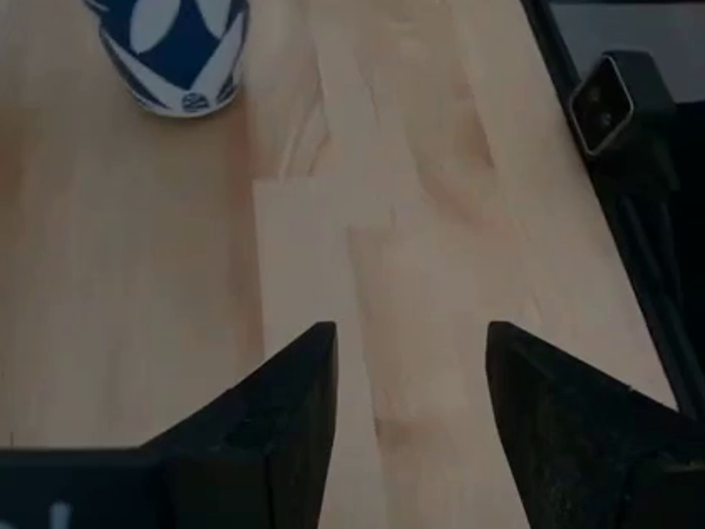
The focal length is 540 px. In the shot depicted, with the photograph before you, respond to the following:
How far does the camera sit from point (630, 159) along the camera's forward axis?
287 mm

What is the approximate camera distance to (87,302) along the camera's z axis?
0.834 ft

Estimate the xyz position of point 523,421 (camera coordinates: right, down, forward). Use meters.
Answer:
(0.027, 0.025, 0.086)

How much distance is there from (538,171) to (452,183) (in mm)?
54

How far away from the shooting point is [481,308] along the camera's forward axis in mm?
273

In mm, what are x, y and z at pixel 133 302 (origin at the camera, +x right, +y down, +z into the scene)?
(-102, 17, 256)

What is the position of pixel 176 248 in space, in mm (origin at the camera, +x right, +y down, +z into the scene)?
(-86, -8, 270)

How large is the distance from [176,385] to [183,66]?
0.496 ft

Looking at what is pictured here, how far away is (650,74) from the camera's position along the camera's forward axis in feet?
0.915

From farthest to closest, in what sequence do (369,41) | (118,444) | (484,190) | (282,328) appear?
(369,41) → (484,190) → (282,328) → (118,444)

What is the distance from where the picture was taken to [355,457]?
23.6cm

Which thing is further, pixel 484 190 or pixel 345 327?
pixel 484 190

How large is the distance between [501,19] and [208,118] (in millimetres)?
214

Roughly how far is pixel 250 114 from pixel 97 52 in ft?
0.326

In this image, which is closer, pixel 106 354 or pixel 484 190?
pixel 106 354

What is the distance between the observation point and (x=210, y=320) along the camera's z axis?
10.07 inches

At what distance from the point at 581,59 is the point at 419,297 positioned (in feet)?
0.711

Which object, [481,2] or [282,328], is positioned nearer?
[282,328]

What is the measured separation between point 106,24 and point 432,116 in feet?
0.589

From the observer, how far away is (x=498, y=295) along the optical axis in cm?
27.7

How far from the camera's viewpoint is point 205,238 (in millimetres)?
274

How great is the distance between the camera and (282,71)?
328mm

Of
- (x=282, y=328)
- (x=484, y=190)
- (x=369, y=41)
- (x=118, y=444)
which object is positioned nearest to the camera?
(x=118, y=444)
